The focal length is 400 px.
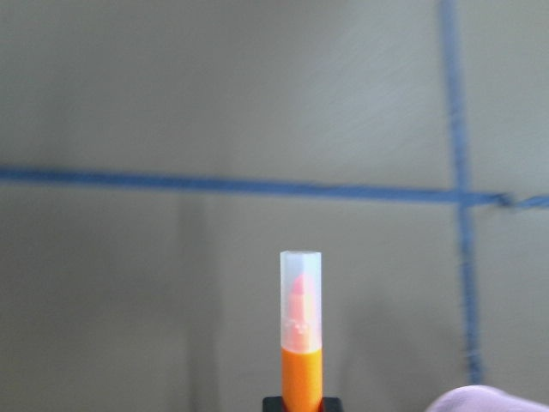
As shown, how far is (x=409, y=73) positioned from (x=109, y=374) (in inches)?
11.57

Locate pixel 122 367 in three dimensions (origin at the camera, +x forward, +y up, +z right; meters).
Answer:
(0.232, -0.093, -0.089)

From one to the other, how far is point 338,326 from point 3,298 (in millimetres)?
202

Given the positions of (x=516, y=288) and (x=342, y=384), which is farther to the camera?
(x=516, y=288)

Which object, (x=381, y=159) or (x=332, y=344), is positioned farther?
(x=381, y=159)

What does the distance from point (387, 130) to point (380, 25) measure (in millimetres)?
91

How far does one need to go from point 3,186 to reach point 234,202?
14.5 centimetres

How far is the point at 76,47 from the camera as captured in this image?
27.8 cm

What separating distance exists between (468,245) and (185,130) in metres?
0.213

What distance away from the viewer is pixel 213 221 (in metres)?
0.261

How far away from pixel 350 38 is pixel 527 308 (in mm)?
235

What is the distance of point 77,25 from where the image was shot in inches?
11.11

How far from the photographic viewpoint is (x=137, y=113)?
272 mm

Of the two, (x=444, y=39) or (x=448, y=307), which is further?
(x=444, y=39)

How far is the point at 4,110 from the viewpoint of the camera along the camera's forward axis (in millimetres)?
261

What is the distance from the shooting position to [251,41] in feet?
0.976

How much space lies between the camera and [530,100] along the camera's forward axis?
31.8cm

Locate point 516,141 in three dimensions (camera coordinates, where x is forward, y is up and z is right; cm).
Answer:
(30.7, 5.2, 18.6)

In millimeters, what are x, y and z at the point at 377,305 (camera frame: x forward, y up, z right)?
(261, -64, 67)

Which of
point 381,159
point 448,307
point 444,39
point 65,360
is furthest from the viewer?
point 444,39

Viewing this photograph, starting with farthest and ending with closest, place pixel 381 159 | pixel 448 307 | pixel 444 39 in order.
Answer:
pixel 444 39
pixel 381 159
pixel 448 307

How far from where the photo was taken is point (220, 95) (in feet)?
0.931

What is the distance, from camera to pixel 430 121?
301 mm
